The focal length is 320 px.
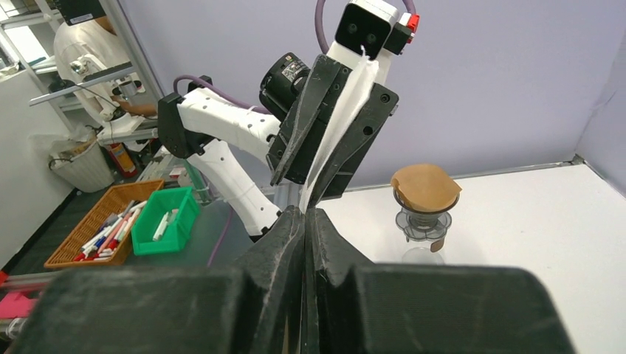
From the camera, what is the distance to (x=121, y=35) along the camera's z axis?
2.155 feet

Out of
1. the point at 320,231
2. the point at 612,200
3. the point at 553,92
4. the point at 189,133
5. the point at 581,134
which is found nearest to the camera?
the point at 320,231

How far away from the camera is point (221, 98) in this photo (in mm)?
487

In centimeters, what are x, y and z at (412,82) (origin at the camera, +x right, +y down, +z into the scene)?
(24.0, -22.0, 74.8)

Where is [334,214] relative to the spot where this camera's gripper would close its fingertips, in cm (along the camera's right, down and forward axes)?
(6.5, 8.4, 67.5)

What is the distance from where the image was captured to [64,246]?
2.697 ft

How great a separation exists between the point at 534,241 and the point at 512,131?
1.026 feet

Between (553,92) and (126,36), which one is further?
(553,92)

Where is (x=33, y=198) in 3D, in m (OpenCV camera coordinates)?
(-1.981, 0.161, 2.251)

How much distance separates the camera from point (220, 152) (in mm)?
562

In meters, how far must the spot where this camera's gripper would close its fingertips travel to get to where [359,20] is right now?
0.189

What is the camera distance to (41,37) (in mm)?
2378

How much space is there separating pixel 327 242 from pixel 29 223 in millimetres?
2893

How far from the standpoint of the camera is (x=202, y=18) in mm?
661

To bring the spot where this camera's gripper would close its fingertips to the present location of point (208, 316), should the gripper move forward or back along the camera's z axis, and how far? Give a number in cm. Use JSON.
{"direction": "back", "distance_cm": 11.6}

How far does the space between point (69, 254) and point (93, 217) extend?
0.417 ft

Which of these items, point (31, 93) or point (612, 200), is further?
point (31, 93)

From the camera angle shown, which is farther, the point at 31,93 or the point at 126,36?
the point at 31,93

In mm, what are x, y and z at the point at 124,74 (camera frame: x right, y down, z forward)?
(-516, -279, 874)

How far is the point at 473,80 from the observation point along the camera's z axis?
74.5cm

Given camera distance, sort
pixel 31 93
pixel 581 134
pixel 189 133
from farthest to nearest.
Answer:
pixel 31 93, pixel 581 134, pixel 189 133

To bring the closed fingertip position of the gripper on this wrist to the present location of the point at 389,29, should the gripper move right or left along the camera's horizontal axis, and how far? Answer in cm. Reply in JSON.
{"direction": "right", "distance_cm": 6.6}

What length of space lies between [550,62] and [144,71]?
918 mm

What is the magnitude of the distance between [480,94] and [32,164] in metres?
2.867

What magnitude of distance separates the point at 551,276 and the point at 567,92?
0.460 metres

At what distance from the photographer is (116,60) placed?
4.369 feet

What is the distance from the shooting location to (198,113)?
0.471 m
